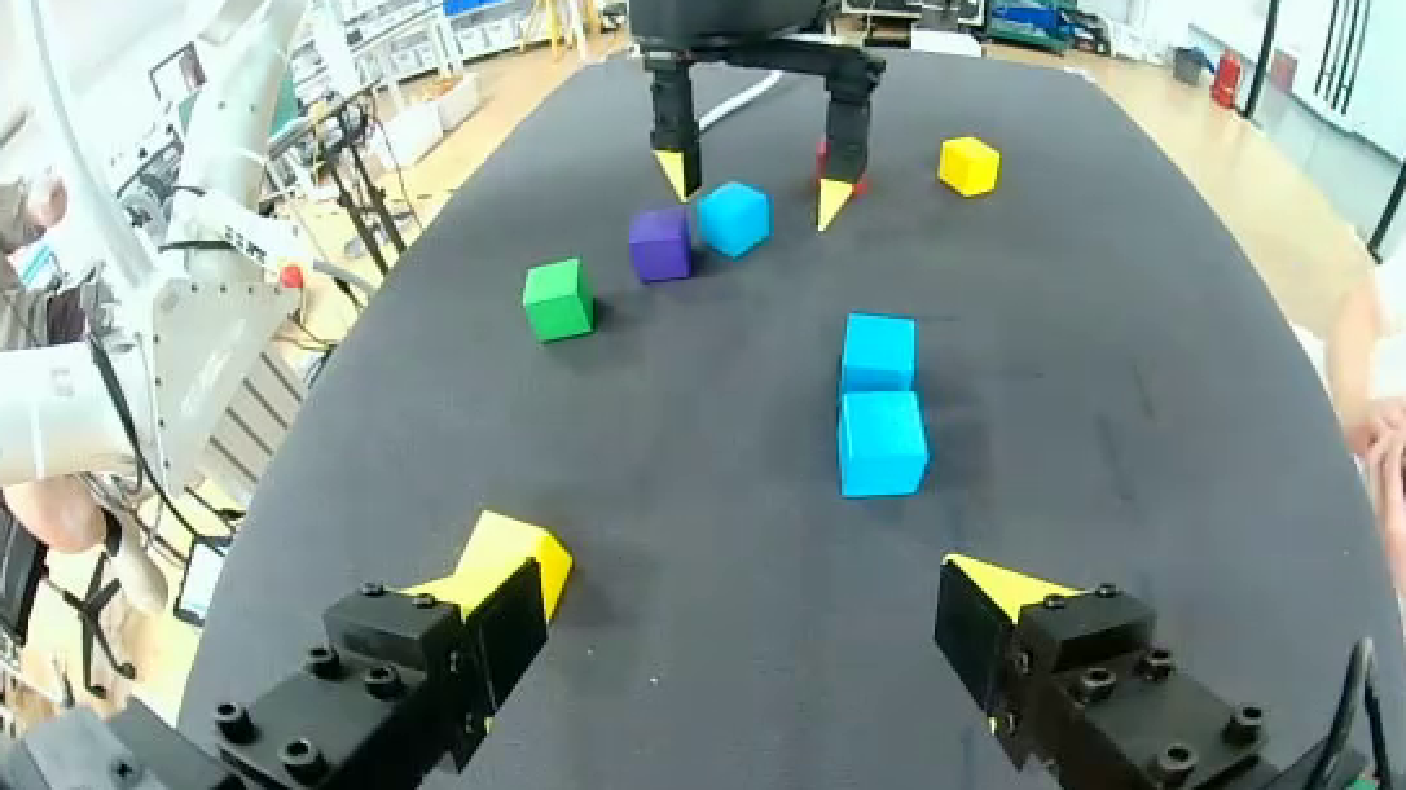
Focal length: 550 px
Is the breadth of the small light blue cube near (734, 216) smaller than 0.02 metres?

No.

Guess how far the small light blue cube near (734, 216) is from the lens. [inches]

11.8 inches or so.

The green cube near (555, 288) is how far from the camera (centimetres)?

I'd estimate 26.5 centimetres.

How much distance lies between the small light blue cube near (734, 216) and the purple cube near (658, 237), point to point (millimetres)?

Around 44 millimetres.

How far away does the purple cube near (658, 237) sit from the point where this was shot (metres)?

It's about 0.288 metres away.

